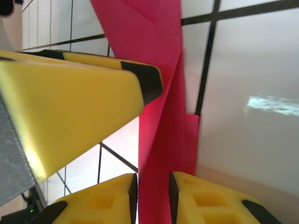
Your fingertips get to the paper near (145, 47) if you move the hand 5 mm left, 58 mm up and 56 mm forward.
